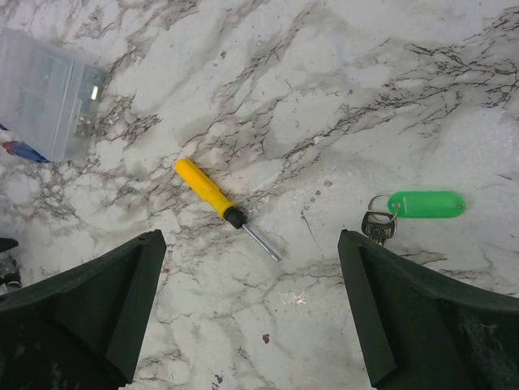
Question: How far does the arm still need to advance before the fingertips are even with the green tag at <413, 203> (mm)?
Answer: 58 mm in the pointing direction.

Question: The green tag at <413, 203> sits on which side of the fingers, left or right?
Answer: That's right.

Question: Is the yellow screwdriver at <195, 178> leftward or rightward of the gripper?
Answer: Left, judging by the image.

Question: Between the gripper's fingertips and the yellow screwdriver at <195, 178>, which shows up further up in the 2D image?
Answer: In the 2D image, the yellow screwdriver at <195, 178> appears further up.

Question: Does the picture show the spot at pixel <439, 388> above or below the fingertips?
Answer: The spot at pixel <439, 388> appears below the fingertips in the picture.

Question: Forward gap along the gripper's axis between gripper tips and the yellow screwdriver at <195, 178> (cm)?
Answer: 13.6 cm or so.

